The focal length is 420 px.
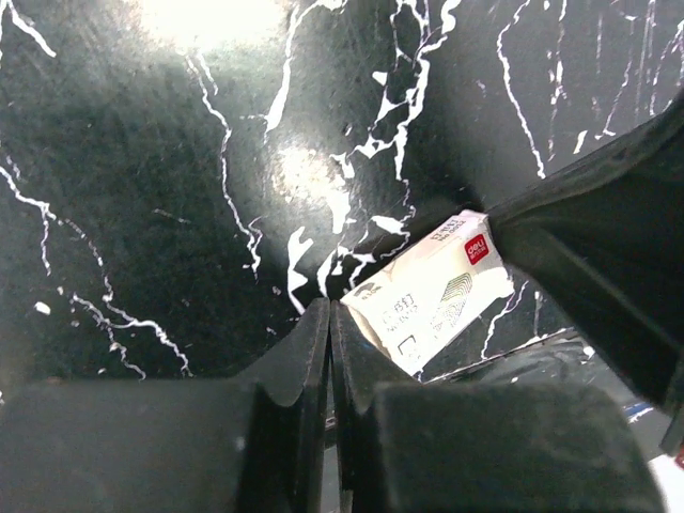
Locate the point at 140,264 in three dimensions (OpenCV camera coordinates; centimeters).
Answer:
(-5.8, 0.1, 12.5)

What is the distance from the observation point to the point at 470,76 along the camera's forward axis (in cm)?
13.6

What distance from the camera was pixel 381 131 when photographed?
0.437 feet

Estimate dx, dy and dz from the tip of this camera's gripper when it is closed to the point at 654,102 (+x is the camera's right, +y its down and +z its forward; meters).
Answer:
(0.129, -0.081, 0.015)

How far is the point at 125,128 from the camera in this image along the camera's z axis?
0.11m

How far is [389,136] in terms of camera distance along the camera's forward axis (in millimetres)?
135

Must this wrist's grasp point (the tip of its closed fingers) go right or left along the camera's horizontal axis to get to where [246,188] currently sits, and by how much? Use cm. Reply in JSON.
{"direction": "left", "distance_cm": 2.5}

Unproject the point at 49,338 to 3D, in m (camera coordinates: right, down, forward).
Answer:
(-0.086, 0.024, 0.124)

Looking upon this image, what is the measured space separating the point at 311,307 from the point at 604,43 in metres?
0.14

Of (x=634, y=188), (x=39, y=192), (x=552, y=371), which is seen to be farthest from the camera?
(x=552, y=371)

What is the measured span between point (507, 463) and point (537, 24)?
0.495ft

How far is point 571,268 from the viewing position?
12.0 centimetres

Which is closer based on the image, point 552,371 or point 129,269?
point 129,269

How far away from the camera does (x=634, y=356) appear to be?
0.11m

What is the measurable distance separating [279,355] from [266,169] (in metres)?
0.06

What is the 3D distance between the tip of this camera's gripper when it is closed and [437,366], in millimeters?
63

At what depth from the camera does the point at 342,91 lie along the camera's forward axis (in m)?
0.12

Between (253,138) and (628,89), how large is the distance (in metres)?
0.14

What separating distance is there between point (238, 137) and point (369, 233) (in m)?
0.05

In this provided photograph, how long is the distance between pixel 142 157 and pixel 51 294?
0.159 ft

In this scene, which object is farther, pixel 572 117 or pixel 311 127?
pixel 572 117

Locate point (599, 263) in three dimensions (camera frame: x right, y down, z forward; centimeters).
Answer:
(6.8, 0.1, 10.7)

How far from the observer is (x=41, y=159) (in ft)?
0.35

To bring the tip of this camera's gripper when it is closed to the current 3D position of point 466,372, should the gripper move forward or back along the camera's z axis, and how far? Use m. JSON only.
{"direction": "forward", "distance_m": 0.042}

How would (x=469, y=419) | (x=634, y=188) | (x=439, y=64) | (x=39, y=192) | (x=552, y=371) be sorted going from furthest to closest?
(x=552, y=371)
(x=439, y=64)
(x=39, y=192)
(x=634, y=188)
(x=469, y=419)

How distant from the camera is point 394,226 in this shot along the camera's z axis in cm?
14.8

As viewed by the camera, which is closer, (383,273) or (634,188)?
(634,188)
